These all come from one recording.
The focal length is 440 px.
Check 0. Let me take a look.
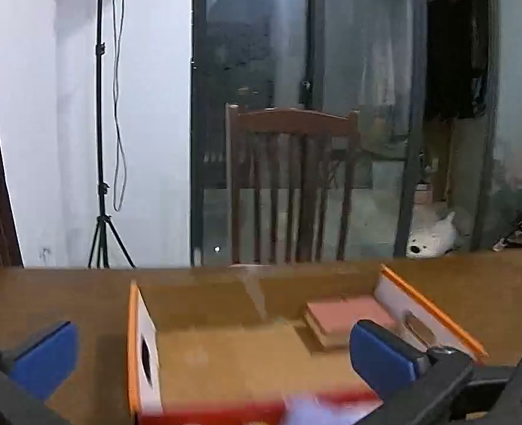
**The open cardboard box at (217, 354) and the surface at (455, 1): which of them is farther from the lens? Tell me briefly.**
The surface at (455, 1) is further.

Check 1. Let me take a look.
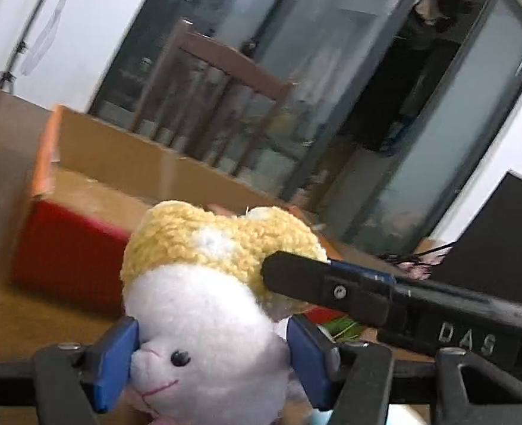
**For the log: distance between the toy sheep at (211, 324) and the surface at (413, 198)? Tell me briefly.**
Approximately 9.4ft.

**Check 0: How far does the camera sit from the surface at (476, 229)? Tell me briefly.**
8.3ft or so.

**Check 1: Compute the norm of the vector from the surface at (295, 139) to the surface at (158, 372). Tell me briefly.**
The distance is about 7.6ft.

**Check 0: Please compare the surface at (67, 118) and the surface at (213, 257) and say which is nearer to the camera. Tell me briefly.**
The surface at (67, 118) is closest.

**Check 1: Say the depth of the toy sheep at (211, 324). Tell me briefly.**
I'd say 0.5ft.

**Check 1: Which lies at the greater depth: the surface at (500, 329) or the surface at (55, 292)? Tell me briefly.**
Probably the surface at (55, 292).

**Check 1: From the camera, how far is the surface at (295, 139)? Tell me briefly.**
Around 7.9ft.

